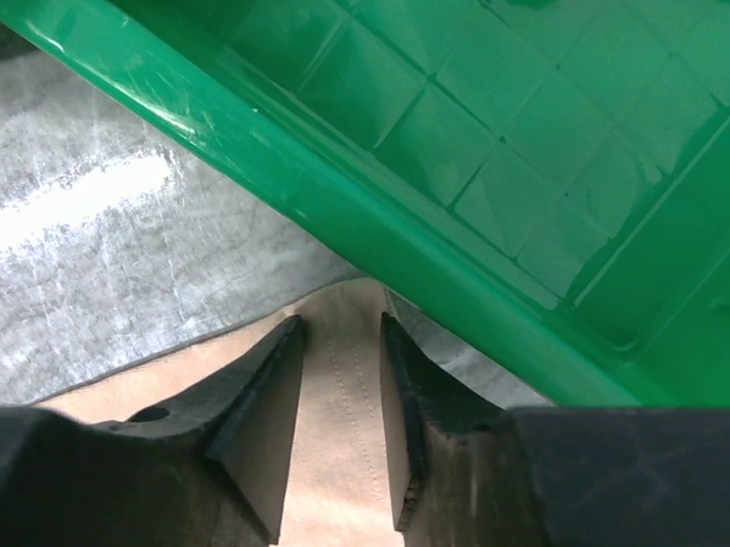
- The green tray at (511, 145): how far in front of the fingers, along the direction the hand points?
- 3.8 cm.
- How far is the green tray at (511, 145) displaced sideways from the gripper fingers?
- Right: 5.1 cm.
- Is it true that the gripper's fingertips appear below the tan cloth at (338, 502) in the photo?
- No.
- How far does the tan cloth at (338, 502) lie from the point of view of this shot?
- 17.1 cm.
